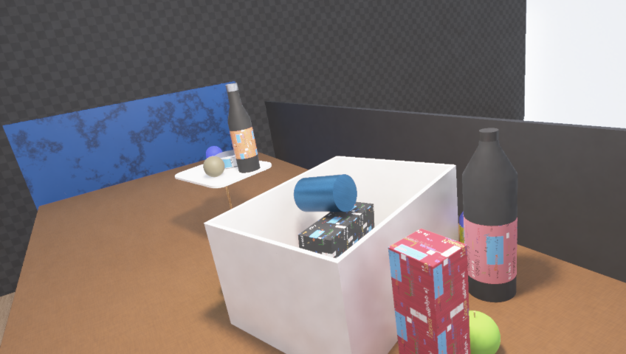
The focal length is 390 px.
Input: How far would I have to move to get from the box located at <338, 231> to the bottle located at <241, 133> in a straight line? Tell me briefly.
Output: About 0.431 m.
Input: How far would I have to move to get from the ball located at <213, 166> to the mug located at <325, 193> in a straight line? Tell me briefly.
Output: About 0.395 m.
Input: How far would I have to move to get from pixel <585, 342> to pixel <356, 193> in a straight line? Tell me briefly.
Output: About 0.438 m.
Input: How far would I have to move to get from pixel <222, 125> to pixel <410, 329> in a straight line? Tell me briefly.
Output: About 1.772 m.
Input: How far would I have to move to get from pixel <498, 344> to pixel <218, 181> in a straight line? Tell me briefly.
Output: About 0.717 m.
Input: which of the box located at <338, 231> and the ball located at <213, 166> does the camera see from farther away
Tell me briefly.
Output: The ball is further.
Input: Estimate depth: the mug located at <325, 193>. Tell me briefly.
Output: I'd estimate 0.744 m.
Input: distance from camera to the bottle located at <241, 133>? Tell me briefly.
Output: Close to 1.003 m.
